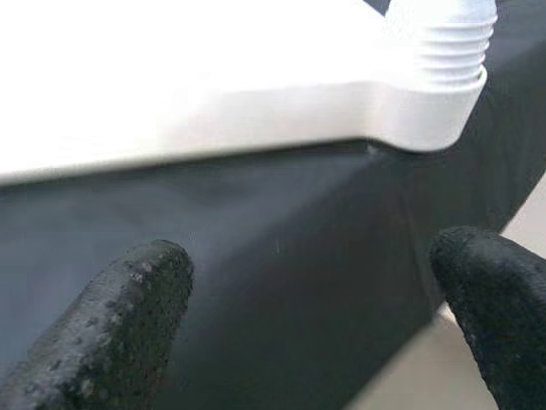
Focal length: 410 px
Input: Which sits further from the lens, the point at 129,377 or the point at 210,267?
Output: the point at 210,267
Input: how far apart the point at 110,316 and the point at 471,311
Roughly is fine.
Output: 0.07 m
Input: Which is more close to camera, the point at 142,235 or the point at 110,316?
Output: the point at 110,316
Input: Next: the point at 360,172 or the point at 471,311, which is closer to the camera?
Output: the point at 471,311
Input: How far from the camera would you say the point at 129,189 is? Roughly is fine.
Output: 0.19 m
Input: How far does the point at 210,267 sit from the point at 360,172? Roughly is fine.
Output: 0.09 m
